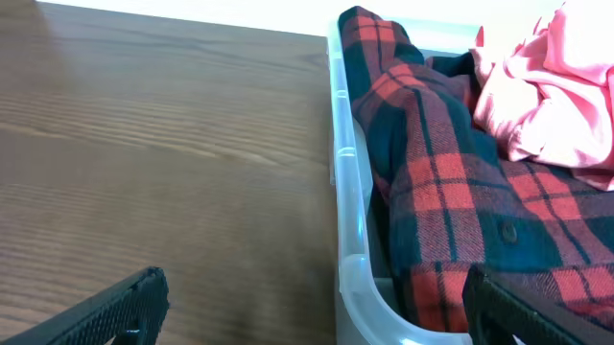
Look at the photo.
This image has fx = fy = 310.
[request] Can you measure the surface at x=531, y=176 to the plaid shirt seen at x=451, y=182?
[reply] 2.4 inches
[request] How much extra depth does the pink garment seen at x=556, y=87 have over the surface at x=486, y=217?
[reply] 1.3 inches
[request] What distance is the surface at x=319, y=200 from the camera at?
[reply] 11.8 inches
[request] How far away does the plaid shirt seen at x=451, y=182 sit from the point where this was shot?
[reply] 5.8 inches
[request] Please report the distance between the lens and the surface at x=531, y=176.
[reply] 6.8 inches
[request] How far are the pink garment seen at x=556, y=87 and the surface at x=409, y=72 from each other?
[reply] 3.2 inches
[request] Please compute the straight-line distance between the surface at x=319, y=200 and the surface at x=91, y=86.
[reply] 13.3 inches
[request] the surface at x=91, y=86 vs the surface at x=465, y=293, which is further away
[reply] The surface at x=91, y=86
